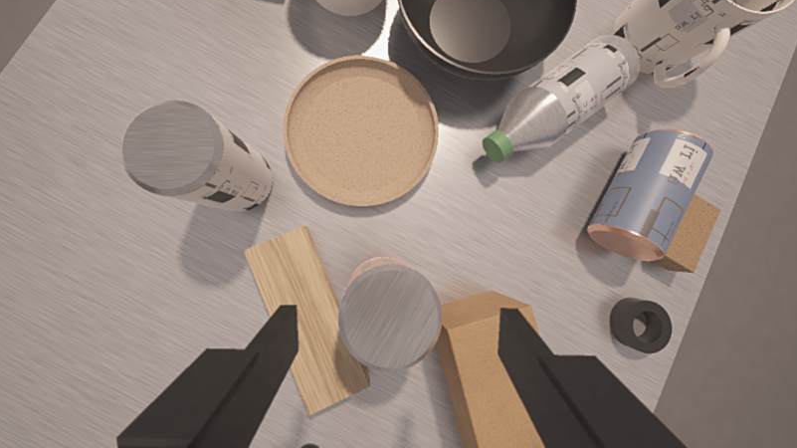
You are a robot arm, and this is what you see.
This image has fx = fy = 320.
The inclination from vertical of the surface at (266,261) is 90°.
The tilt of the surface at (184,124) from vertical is 90°.
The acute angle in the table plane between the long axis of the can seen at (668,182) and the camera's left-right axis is 58°.
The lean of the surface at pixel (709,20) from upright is 1°.
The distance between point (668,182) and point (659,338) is 162 millimetres.
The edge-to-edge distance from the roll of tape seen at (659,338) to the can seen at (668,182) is 43 millimetres.
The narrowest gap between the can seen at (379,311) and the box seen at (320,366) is 8 millimetres.
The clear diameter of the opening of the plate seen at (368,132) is 153 millimetres.
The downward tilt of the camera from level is 83°.
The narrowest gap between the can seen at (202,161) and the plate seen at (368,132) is 23 millimetres.
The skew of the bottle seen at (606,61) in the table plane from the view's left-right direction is 37°.
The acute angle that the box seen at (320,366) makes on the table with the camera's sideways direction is 66°.
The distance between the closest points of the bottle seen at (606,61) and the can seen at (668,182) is 48 millimetres.
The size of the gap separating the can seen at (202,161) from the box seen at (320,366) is 38 millimetres.
